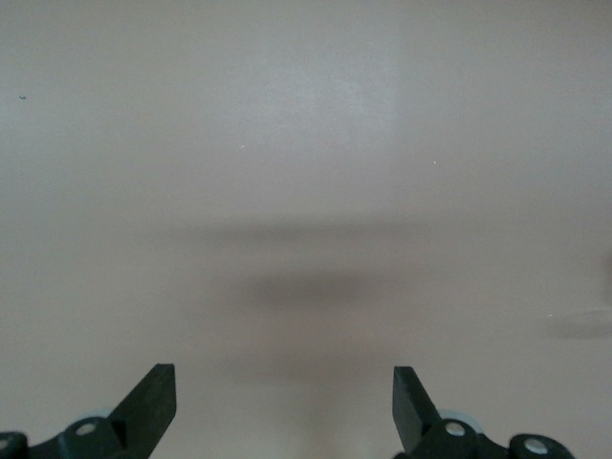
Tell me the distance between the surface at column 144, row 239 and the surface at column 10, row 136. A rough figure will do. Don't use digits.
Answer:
twenty-four centimetres
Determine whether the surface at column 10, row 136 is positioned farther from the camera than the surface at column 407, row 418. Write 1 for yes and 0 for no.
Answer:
1
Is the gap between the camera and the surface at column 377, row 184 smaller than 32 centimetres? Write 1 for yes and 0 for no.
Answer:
0
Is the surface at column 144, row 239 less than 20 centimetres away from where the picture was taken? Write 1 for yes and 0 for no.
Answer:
0
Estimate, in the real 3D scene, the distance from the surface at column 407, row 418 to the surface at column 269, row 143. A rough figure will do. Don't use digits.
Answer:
forty-six centimetres
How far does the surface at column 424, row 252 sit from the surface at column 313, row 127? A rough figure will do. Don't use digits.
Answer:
twenty-five centimetres
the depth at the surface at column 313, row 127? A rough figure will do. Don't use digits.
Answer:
fifty-three centimetres
